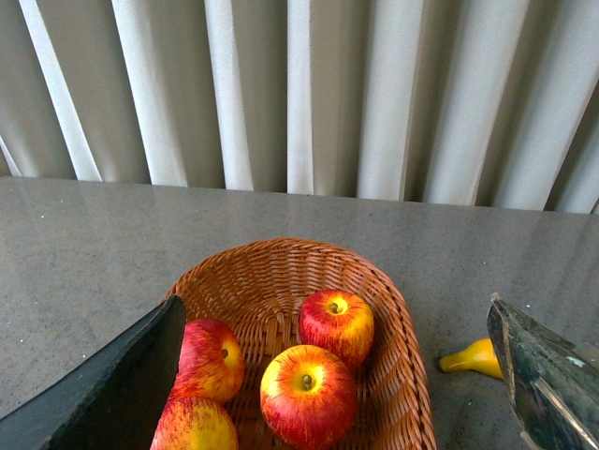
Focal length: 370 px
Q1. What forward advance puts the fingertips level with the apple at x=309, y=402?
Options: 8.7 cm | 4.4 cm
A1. 8.7 cm

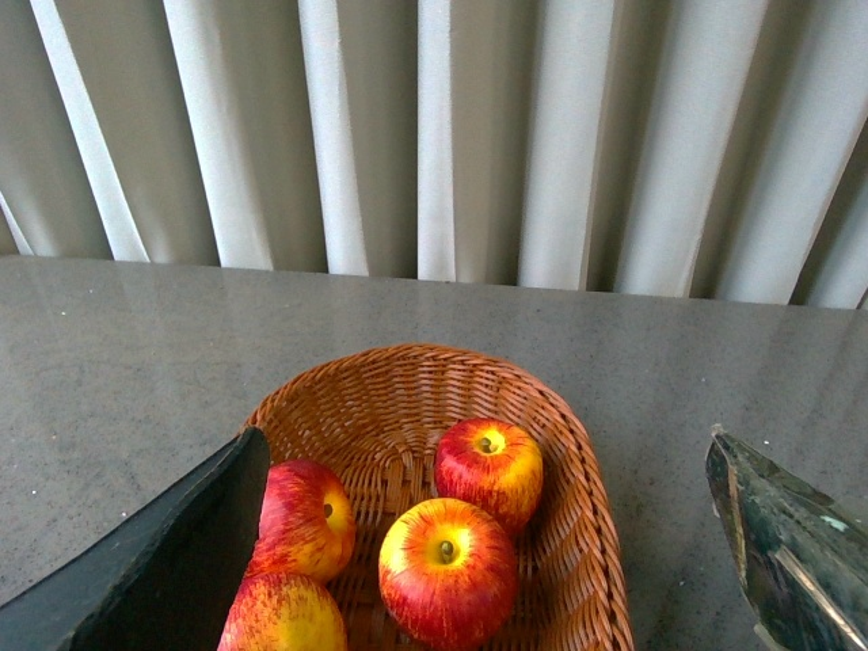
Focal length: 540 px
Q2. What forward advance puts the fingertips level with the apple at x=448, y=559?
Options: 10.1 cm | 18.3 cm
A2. 10.1 cm

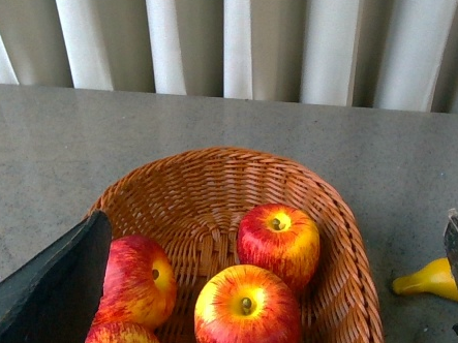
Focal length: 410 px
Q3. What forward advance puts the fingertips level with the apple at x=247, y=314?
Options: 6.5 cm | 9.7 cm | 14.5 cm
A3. 9.7 cm

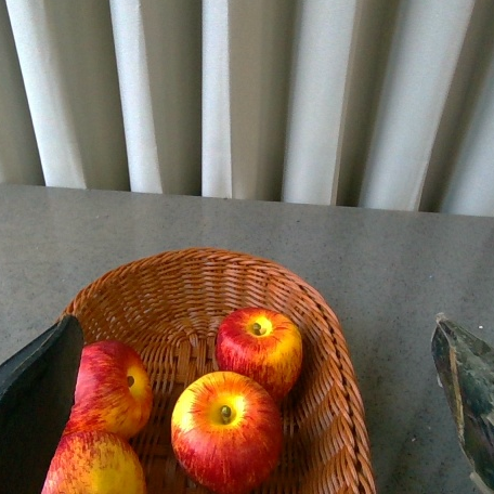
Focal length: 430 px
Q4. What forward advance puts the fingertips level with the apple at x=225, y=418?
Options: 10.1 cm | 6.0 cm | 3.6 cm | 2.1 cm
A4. 10.1 cm

